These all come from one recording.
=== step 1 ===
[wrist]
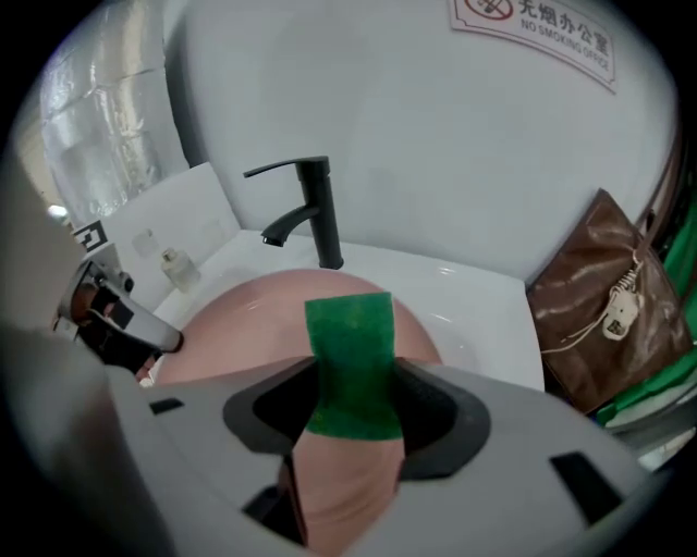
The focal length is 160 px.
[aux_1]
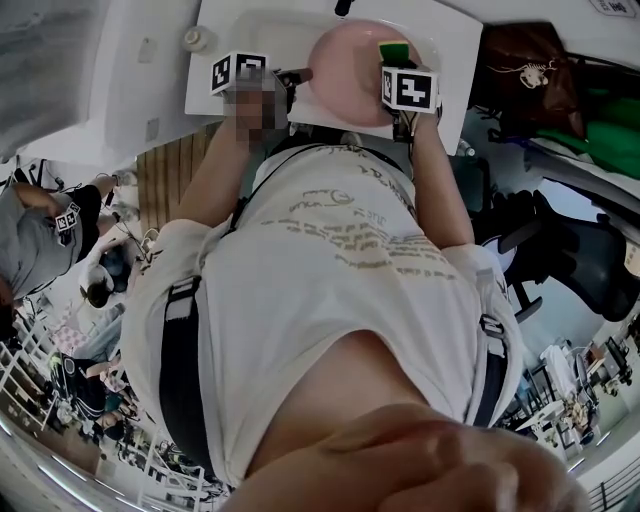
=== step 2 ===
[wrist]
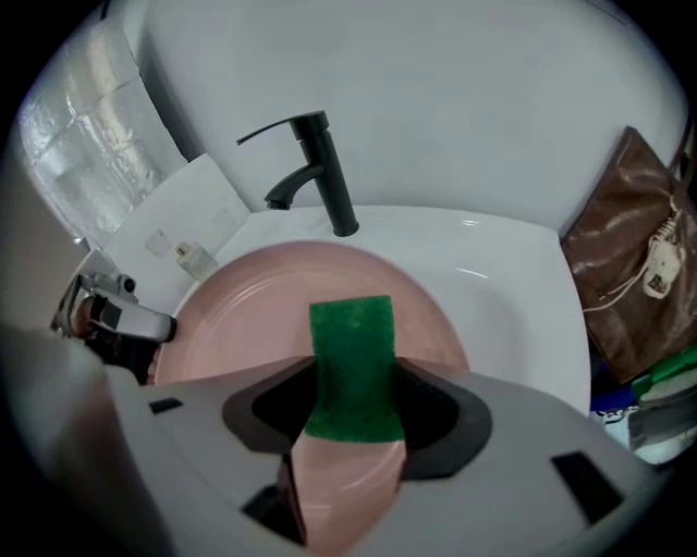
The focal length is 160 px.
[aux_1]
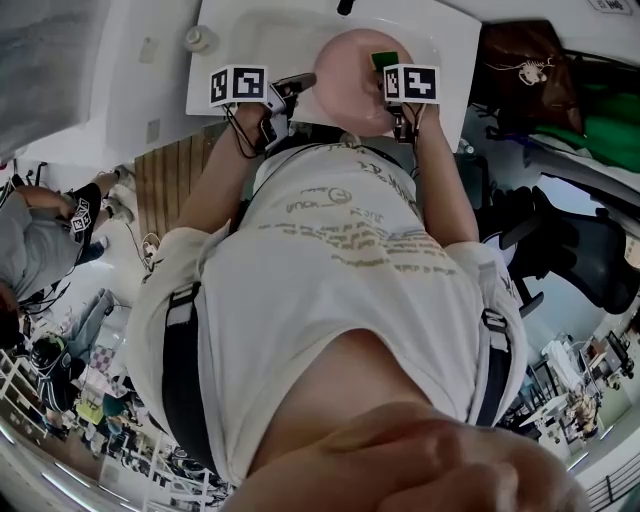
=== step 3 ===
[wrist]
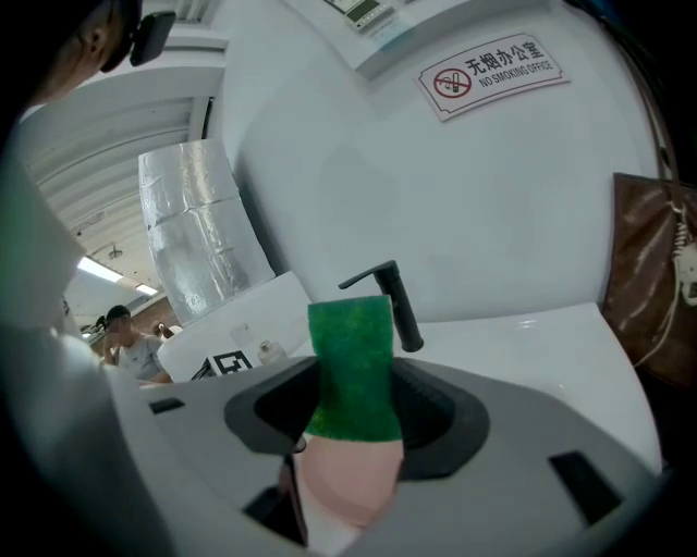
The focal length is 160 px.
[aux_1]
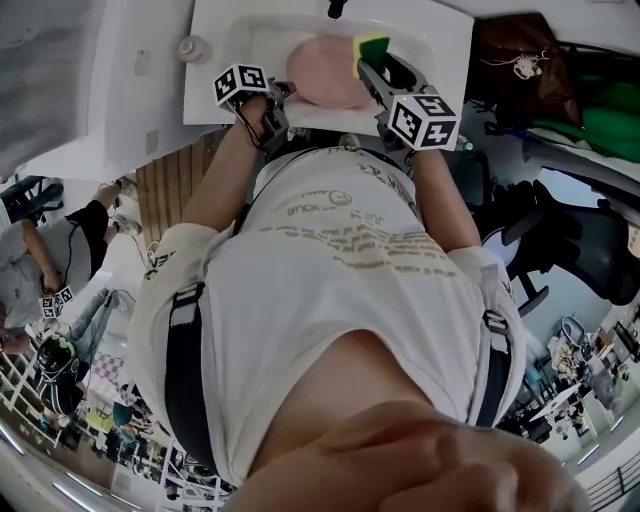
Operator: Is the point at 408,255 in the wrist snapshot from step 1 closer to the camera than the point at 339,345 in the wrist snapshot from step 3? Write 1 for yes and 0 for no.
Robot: 0
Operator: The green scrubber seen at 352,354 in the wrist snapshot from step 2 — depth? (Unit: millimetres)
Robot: 96 millimetres
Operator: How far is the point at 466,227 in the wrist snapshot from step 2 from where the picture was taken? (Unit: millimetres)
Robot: 218 millimetres
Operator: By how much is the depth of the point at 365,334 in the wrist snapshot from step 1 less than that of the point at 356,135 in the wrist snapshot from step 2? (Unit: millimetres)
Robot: 119 millimetres
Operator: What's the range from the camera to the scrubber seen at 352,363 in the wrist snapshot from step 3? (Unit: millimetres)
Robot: 97 millimetres
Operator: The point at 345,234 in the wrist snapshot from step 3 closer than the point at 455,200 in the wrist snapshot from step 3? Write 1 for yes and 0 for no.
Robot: 0
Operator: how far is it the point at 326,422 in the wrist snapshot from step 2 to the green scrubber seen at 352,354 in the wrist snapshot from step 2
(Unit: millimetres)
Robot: 52 millimetres
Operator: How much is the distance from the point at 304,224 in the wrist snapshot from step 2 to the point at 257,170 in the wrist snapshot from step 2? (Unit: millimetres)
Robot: 212 millimetres
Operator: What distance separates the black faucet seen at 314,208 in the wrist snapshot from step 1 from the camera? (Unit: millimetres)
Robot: 208 millimetres
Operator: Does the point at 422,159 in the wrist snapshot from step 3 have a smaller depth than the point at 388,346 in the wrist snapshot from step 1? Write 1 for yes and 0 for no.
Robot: 0
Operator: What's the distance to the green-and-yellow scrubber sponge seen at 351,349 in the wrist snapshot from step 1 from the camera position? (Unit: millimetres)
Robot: 99 millimetres
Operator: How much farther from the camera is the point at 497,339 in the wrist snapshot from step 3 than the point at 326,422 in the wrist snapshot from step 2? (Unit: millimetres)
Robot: 127 millimetres
